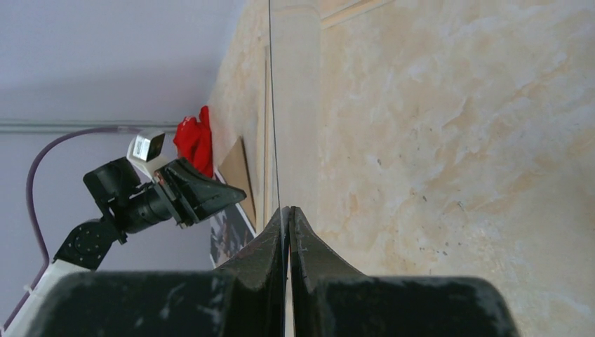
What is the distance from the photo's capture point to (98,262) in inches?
17.33

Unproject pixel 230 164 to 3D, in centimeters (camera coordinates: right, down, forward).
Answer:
(-15.0, -1.3, 67.6)

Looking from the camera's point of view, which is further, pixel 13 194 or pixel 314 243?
pixel 13 194

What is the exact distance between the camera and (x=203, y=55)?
717 millimetres

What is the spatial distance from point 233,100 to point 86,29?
0.312m

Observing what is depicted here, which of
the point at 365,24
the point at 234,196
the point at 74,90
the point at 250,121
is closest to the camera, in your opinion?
the point at 365,24

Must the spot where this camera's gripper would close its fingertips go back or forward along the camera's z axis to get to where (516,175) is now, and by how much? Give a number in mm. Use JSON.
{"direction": "forward", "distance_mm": 29}

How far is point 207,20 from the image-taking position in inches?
24.44

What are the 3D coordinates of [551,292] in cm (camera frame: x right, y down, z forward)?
(14.0, 6.7, 16.5)

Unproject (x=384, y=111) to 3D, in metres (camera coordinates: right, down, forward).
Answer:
(0.077, -0.052, 0.267)

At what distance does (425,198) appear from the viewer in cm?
23.5

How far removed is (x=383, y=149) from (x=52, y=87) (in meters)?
0.825

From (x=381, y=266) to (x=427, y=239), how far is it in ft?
0.208

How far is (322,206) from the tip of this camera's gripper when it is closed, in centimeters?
21.8

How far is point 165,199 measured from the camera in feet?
1.464

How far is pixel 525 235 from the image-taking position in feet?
0.575

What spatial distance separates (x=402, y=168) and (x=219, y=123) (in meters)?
0.595

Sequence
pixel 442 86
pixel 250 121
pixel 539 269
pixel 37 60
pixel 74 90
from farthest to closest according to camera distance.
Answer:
pixel 74 90 → pixel 37 60 → pixel 250 121 → pixel 442 86 → pixel 539 269

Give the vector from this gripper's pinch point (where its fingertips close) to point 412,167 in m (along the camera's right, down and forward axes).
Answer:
(0.097, -0.023, 0.096)

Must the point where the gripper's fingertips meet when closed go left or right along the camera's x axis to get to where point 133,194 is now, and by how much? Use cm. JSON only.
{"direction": "left", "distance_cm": 26.0}

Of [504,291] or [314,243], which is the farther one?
[504,291]

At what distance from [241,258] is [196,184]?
39.8 cm

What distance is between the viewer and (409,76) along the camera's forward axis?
242 millimetres

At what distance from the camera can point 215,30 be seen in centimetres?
65.1

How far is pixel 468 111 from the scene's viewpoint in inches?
7.95

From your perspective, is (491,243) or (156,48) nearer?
(491,243)

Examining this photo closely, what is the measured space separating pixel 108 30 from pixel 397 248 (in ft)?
2.210
